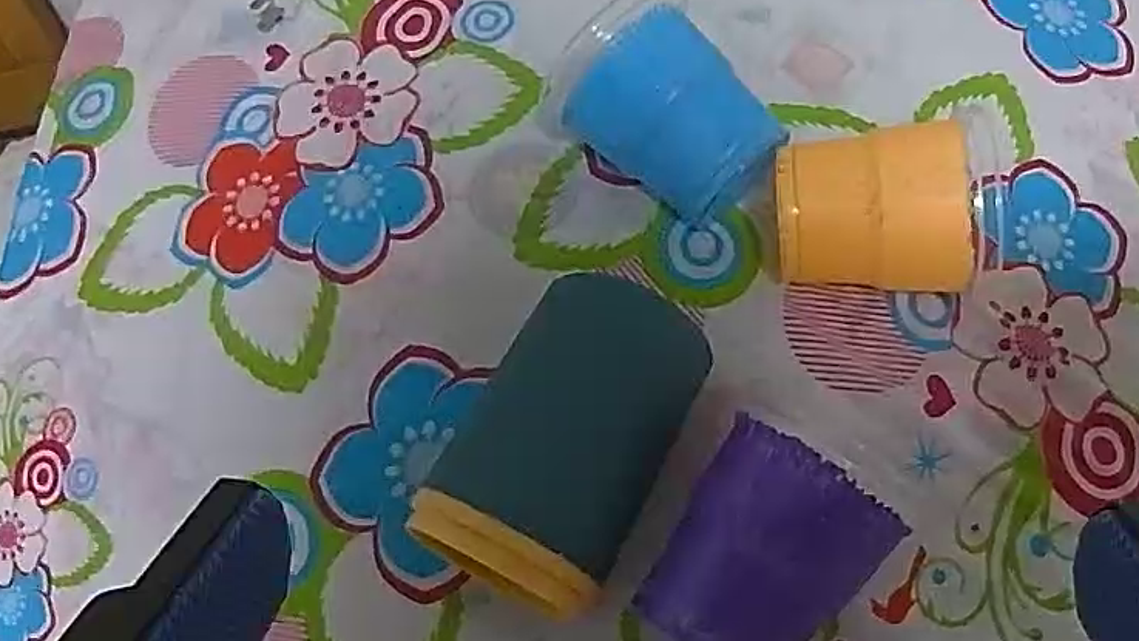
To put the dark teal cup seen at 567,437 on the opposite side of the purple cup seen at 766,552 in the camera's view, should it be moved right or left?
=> Right.
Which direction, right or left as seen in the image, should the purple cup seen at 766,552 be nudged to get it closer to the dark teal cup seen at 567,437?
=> Left.
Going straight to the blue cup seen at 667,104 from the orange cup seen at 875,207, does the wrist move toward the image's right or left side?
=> Left.
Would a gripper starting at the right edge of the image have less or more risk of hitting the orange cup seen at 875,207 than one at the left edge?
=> More.
